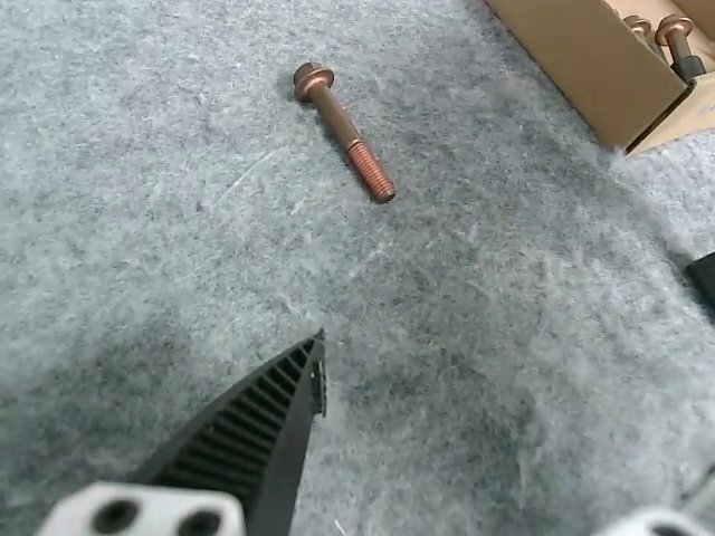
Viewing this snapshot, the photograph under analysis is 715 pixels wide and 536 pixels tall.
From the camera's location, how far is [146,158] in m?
0.212

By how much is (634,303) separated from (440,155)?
111 mm

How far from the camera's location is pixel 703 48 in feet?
1.113

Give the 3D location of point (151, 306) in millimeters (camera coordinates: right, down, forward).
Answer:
(-74, 14, 181)

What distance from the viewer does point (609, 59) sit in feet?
0.846

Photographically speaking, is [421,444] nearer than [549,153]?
Yes

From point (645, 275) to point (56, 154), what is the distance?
262mm

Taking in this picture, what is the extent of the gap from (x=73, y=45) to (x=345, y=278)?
6.78 inches

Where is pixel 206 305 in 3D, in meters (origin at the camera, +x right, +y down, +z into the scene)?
(-0.056, 0.014, 0.185)

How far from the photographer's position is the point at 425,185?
0.777ft

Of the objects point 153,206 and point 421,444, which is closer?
point 421,444

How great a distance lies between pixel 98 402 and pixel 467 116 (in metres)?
0.214

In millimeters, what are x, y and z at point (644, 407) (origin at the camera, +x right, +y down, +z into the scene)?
(113, 56, 200)

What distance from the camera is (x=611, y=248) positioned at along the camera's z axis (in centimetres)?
24.0

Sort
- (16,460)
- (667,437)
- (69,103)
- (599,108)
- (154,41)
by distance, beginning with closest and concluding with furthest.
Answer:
(16,460) < (667,437) < (69,103) < (154,41) < (599,108)

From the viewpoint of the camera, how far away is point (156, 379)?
17.0 centimetres

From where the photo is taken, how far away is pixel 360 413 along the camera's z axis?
179 millimetres

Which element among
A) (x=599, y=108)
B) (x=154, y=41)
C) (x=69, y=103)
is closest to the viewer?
(x=69, y=103)

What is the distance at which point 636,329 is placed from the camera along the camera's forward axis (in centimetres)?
21.9

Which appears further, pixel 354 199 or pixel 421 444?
pixel 354 199

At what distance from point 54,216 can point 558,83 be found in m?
0.265

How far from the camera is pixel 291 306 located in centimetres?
19.2

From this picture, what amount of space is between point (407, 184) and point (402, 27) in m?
0.117
